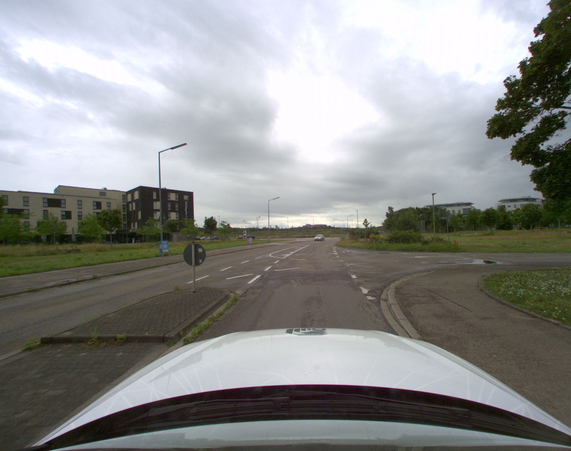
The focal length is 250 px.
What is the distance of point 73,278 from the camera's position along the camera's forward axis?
10481 mm

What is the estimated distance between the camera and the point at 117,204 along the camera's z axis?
8142cm

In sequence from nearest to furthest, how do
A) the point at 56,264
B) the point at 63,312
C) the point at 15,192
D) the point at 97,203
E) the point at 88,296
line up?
1. the point at 63,312
2. the point at 88,296
3. the point at 56,264
4. the point at 15,192
5. the point at 97,203

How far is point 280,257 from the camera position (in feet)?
60.2

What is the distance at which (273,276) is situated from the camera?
965 centimetres

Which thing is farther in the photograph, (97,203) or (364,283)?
(97,203)

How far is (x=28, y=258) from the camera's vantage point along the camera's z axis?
21824 millimetres

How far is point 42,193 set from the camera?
6881cm

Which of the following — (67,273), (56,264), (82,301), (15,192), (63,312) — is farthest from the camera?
(15,192)

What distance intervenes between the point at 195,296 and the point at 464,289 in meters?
6.71

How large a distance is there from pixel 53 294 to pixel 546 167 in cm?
1699

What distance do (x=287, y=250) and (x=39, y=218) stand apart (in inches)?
2901

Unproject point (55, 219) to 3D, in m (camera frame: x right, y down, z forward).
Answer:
(-58.92, -1.34, 68.80)

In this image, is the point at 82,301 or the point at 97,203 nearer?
the point at 82,301

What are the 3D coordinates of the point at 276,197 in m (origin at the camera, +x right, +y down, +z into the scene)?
(-1.49, -5.41, 49.22)

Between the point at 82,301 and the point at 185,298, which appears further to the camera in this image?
the point at 82,301

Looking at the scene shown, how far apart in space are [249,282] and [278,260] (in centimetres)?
729

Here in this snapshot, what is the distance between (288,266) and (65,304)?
8438mm

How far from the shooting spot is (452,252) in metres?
18.5

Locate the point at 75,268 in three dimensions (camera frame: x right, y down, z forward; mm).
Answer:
(-11019, 2263, 13923)

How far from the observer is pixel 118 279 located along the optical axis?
10.4 m

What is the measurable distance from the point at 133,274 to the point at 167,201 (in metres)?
74.5

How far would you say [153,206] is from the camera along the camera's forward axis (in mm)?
76614
